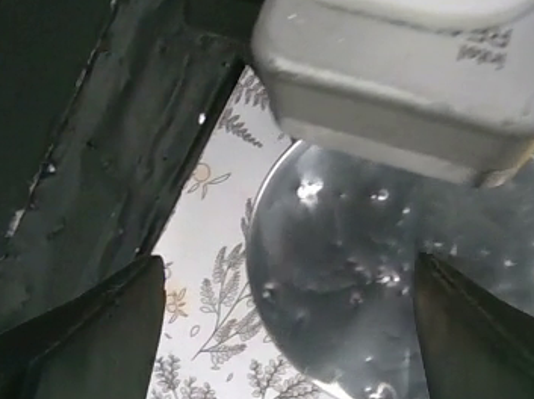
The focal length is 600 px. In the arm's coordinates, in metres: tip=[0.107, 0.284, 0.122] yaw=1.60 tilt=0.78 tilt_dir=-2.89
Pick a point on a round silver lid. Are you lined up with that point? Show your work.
Round silver lid: at (342, 224)
Where the gripper would land if it went straight down: (294, 262)
Error right in the picture ≈ 0.012 m
Error up in the picture ≈ 0.011 m
Picture right, in the arm's axes = (cos(yaw), sin(yaw)) = (cos(1.60), sin(1.60)) = (-0.029, 1.000)
Picture up, in the arm's axes = (-sin(yaw), cos(yaw)) = (-1.000, -0.029)
Move = error right · picture right + error up · picture up = 0.012 · (-0.029, 1.000) + 0.011 · (-1.000, -0.029) = (-0.011, 0.012) m
Target = tip + move = (0.107, 0.284) + (-0.011, 0.012) = (0.096, 0.296) m
Distance to move = √((-0.011)² + 0.012²) = 0.016 m
Lined up (within 0.02 m)? 0.016 < 0.02, so yes
